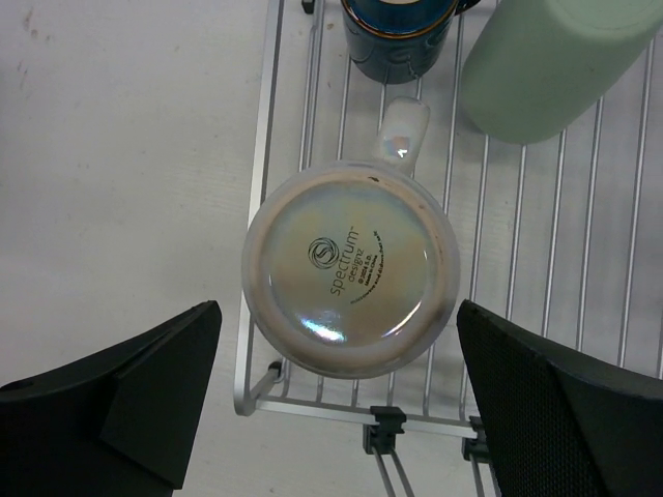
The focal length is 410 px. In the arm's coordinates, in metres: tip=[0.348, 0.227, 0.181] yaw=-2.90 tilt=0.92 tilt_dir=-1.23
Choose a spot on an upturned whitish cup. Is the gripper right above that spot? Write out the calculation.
Upturned whitish cup: pixel (350, 271)
Where the gripper would land: (339, 302)
Gap right in the picture ≈ 0.005 m
Gap up in the picture ≈ 0.011 m
Picture right, in the arm's axes = (cos(yaw), sin(yaw)) = (cos(-2.90), sin(-2.90)) = (-0.971, -0.239)
Picture up, in the arm's axes = (-sin(yaw), cos(yaw)) = (0.239, -0.971)
Move = gap right × picture right + gap up × picture up = 0.005 × (-0.971, -0.239) + 0.011 × (0.239, -0.971) = (-0.002, -0.012) m
Goal = tip + move = (0.348, 0.227) + (-0.002, -0.012) = (0.346, 0.215) m
Length of the move = √((-0.002)² + (-0.012)²) = 0.012 m
Lined up (within 0.02 m)? 0.012 < 0.02, so yes
